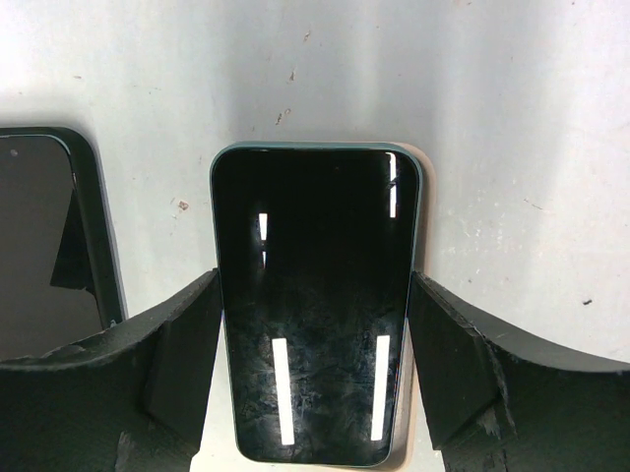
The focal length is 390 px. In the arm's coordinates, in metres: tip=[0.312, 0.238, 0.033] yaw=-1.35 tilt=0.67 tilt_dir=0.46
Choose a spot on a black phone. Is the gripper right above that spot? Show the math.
Black phone: pixel (60, 297)
Going straight down, the gripper lands at: (316, 282)
Gap right in the image: about -0.124 m
Gap up in the image: about -0.016 m
Image right, in the arm's axes = (cos(yaw), sin(yaw)) = (cos(-1.35), sin(-1.35)) = (0.219, -0.976)
Image up, in the arm's axes = (-sin(yaw), cos(yaw)) = (0.976, 0.219)
Move = gap right * image right + gap up * image up = -0.124 * (0.219, -0.976) + (-0.016) * (0.976, 0.219) = (-0.043, 0.118) m
New position = tip + move = (0.312, 0.238) + (-0.043, 0.118) = (0.269, 0.356) m
Distance to move = sqrt((-0.043)^2 + 0.118^2) = 0.126 m
Lined up (within 0.02 m)? 0.126 >= 0.02, so no
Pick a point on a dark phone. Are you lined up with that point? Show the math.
Dark phone: pixel (316, 223)
Going straight down, the gripper lands at: (316, 282)
Gap right in the image: about 0.002 m
Gap up in the image: about 0.025 m
Image right, in the arm's axes = (cos(yaw), sin(yaw)) = (cos(-1.35), sin(-1.35)) = (0.219, -0.976)
Image up, in the arm's axes = (-sin(yaw), cos(yaw)) = (0.976, 0.219)
Move = gap right * image right + gap up * image up = 0.002 * (0.219, -0.976) + 0.025 * (0.976, 0.219) = (0.025, 0.004) m
New position = tip + move = (0.312, 0.238) + (0.025, 0.004) = (0.337, 0.242) m
Distance to move = sqrt(0.025^2 + 0.004^2) = 0.025 m
Lined up (within 0.02 m)? 0.025 >= 0.02, so no
